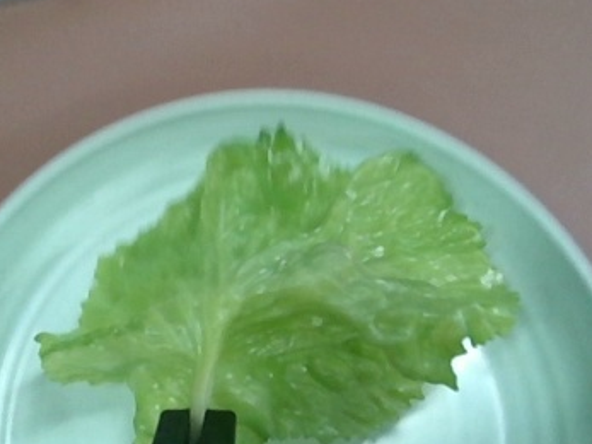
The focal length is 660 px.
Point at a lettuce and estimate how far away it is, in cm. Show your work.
Pixel: (297, 296)
Edge pixels: (174, 203), (386, 425)
Size in the image = sqrt((386 - 174)^2 + (425 - 203)^2) = 307 px
Physical size ≈ 8.2 cm
Distance = focal length * physical size / size in the image = 660 * 8.2 / 307 = 17.6 cm
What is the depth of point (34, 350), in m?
0.198
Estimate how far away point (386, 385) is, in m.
0.172
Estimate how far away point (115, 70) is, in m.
0.262
